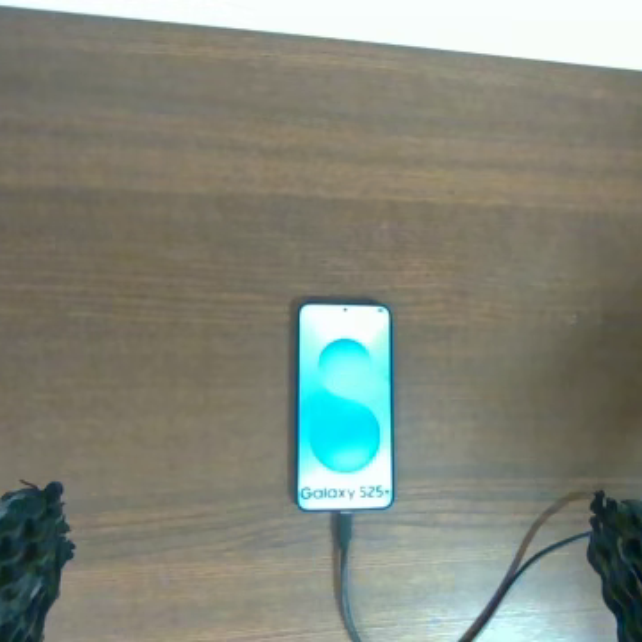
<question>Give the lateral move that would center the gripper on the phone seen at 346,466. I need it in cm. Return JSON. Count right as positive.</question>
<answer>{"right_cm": 0.4}</answer>
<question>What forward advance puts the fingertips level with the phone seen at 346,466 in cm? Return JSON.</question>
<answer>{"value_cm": 27.6}</answer>
